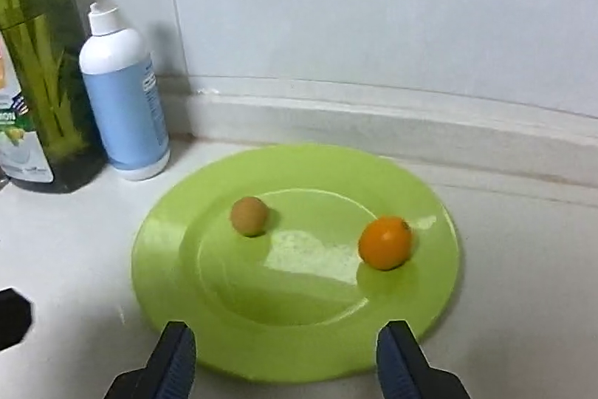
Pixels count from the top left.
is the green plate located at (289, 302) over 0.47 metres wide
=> No.
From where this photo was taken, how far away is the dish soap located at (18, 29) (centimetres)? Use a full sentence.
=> The dish soap located at (18, 29) lies at roughly 29.5 centimetres from the camera.
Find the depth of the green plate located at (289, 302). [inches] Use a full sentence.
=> The green plate located at (289, 302) sits 11.2 inches from the camera.
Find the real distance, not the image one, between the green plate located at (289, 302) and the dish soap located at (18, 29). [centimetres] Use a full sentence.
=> The actual distance between the green plate located at (289, 302) and the dish soap located at (18, 29) is close to 29.2 centimetres.
